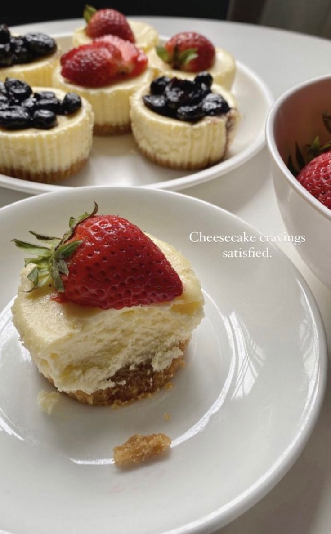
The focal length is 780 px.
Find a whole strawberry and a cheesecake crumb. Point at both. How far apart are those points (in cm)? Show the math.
Whole strawberry: at (103, 264), depth ≈ 25.3 cm
Cheesecake crumb: at (140, 448), depth ≈ 25.1 cm
Difference across the image ≈ 6.1 cm
Depth difference = 25.3 - 25.1 = 0.2 cm
Straight-line distance = √(difference across the image² + depth difference²) = √(6.1² + 0.2²) = 6.1 cm
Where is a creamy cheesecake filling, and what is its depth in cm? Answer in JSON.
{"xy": [105, 332], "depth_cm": 26.7}
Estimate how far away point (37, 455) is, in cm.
25.1
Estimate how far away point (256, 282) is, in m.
0.295
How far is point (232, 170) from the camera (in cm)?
37.9
